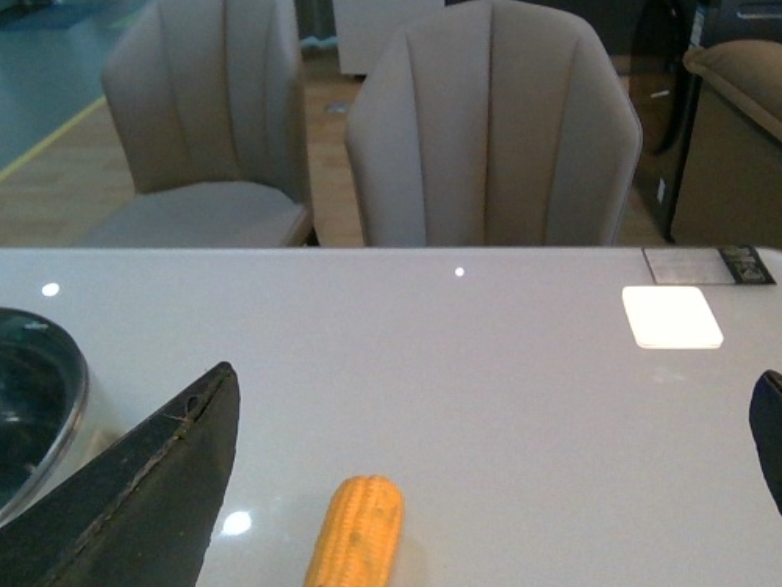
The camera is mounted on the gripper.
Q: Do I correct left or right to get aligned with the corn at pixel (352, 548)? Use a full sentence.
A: In the photo, the corn at pixel (352, 548) is found to the left of the gripper.
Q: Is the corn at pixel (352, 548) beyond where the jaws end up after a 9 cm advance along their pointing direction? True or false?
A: true
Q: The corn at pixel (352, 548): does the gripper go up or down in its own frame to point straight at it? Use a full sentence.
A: In the gripper frame, the vertical direction toward the corn at pixel (352, 548) is down.
